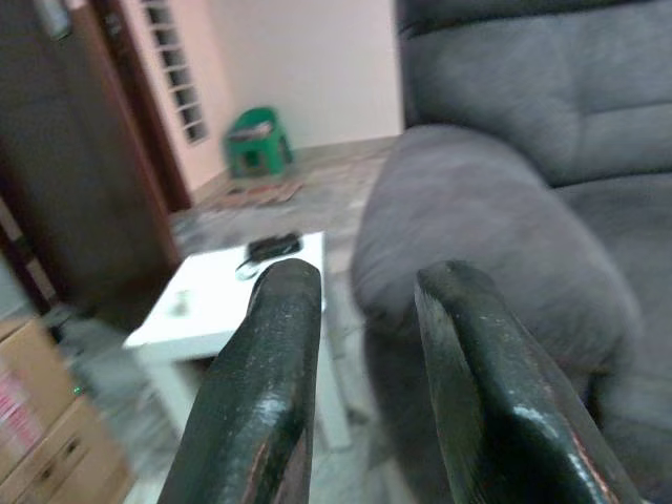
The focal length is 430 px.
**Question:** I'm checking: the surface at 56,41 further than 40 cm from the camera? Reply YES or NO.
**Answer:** YES

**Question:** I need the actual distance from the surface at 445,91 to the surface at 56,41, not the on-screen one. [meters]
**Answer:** 0.802 m

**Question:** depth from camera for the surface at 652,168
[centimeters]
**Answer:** 80.3 cm

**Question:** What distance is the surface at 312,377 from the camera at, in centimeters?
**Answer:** 6.3 cm

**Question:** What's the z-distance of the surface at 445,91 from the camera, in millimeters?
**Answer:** 844 mm

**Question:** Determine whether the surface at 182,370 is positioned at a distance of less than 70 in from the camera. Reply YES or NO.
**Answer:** YES

